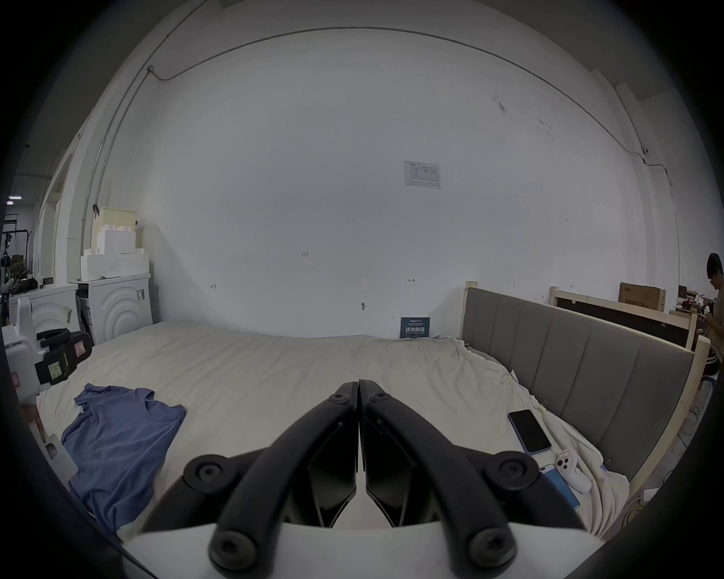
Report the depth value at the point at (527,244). Its depth is about 46.9 inches.
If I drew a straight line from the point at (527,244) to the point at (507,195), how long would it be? Around 14.3 inches.
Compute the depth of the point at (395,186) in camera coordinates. Roughly 45.1 inches from the viewpoint.
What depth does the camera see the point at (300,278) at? About 47.3 inches.
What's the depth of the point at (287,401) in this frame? It's about 22.2 inches away.
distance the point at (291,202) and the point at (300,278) 17.9 inches or so.
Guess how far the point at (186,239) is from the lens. 45.4 inches from the camera.
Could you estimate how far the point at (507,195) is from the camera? The depth is 45.3 inches.
